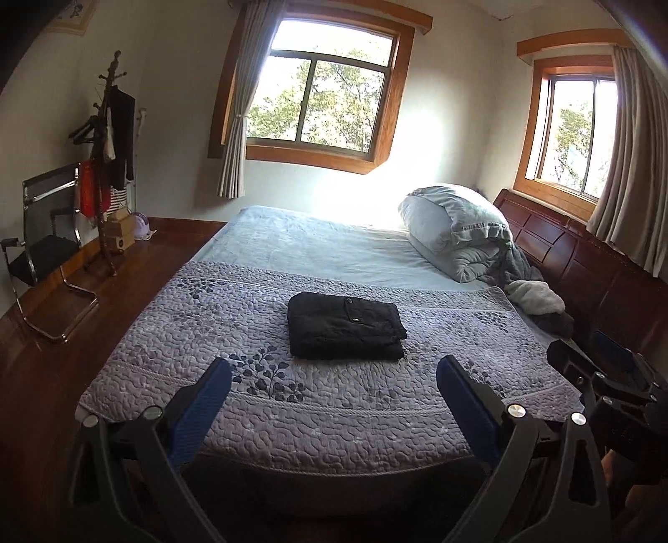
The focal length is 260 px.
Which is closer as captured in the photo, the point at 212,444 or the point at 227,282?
the point at 212,444

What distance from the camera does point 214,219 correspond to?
229.6cm

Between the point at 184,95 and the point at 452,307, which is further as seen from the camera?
the point at 184,95

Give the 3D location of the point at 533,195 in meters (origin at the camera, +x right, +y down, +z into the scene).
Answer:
(1.582, -0.697, 1.481)

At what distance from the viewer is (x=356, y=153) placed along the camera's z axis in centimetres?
219.6

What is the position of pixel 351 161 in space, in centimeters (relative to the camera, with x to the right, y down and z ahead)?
(16.4, -112.2, 215.3)

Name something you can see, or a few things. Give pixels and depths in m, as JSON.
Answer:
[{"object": "black pants", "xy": [345, 326], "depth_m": 0.692}, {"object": "purple quilt", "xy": [334, 418], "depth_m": 0.497}]

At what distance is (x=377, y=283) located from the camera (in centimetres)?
113.9

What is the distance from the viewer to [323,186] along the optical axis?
7.357 feet

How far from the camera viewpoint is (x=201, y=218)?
7.465ft

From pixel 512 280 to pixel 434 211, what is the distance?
62.8 cm

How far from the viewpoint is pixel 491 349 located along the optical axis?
0.784 m

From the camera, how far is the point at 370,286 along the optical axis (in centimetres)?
109.5

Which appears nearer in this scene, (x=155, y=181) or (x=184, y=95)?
(x=184, y=95)

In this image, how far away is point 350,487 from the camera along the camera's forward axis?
40.5cm

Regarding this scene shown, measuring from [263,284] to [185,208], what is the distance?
1.926 m

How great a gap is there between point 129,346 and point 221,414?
32.7cm

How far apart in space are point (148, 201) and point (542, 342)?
132.46 inches
